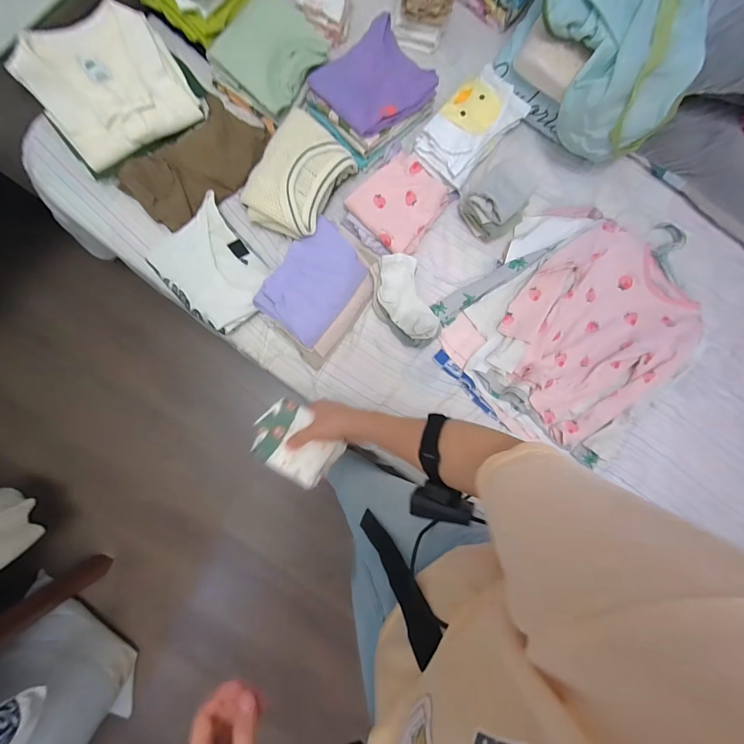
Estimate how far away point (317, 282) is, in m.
0.69
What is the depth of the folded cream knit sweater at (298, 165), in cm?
70.0
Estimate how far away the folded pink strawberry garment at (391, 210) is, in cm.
74.4
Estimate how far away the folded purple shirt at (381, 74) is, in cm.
72.0
